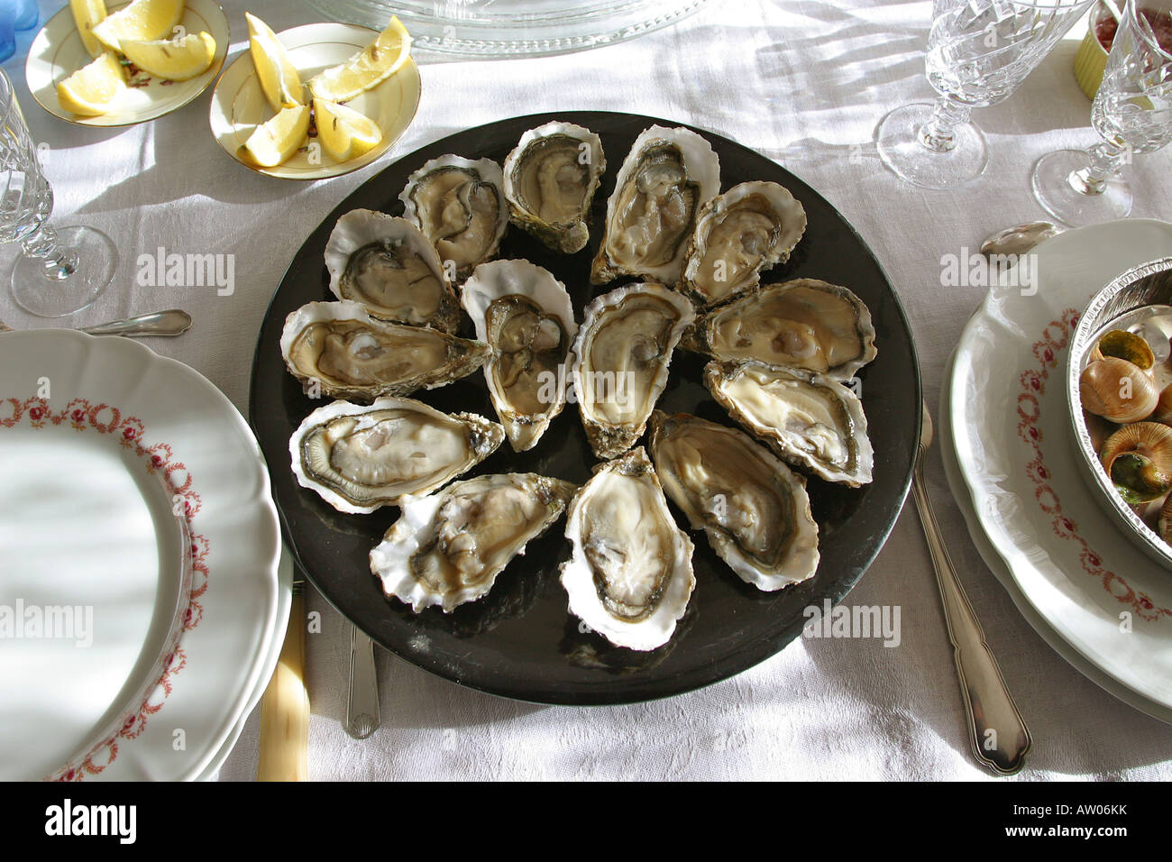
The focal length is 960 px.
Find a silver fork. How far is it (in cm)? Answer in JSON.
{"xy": [972, 647], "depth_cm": 41.2}
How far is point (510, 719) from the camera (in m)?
0.410
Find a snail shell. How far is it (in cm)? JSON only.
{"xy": [1117, 390], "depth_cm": 42.0}
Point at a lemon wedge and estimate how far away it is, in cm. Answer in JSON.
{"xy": [364, 66], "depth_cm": 55.2}
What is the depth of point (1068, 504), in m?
0.422
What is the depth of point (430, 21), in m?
0.586
